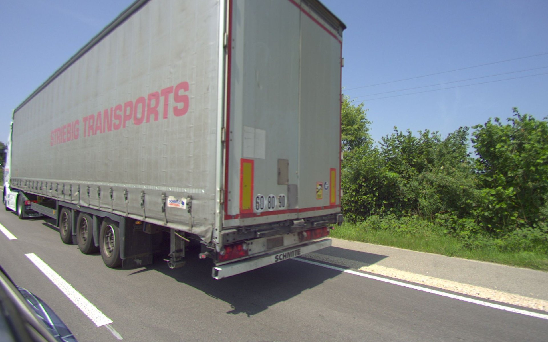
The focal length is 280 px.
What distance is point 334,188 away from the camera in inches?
77.1

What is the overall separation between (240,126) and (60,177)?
5.89 m

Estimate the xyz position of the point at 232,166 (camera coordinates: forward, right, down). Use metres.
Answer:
(2.55, -0.33, -0.03)

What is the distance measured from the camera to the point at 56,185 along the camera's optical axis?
6.69 meters

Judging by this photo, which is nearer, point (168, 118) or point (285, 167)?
point (285, 167)

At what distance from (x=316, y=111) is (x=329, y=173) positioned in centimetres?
46

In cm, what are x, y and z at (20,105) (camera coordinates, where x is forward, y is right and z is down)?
(1037, -906, -230)

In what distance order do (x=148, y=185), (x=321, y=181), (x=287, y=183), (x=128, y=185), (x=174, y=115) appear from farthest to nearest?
(x=128, y=185) > (x=148, y=185) > (x=174, y=115) > (x=287, y=183) > (x=321, y=181)

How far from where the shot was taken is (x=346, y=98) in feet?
6.35

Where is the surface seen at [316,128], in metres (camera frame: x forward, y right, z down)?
(2.06, 0.34, -0.29)

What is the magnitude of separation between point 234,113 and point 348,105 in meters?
1.17

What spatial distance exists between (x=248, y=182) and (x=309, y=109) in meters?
0.77

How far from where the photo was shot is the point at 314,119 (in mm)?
2097

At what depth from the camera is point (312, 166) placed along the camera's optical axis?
6.86 feet

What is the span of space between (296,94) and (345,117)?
478mm

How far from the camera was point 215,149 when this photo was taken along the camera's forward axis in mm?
2675

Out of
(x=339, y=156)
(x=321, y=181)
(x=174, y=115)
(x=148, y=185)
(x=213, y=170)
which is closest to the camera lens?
(x=339, y=156)

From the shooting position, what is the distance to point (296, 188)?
215 centimetres

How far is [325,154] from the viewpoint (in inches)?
78.8

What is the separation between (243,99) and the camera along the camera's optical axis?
2.49 meters

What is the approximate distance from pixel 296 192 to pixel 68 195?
5829 millimetres
